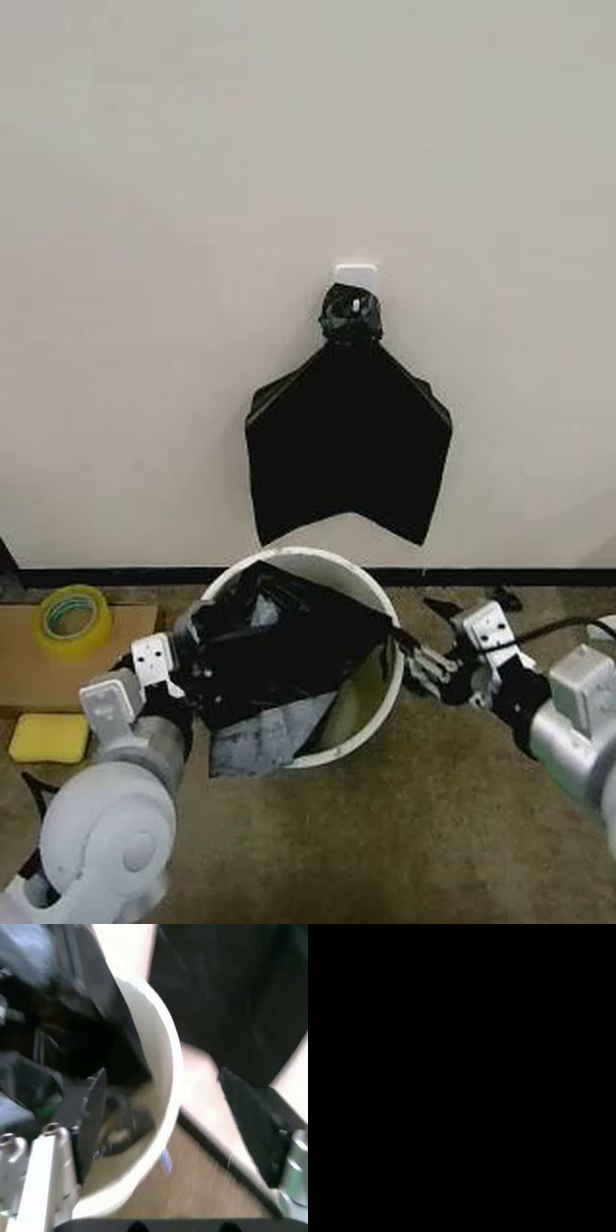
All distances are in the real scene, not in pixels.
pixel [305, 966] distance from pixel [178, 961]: 19.4 cm
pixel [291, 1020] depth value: 31.0 cm
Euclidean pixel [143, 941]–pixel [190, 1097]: 30.3 cm
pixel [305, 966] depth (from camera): 27.2 cm
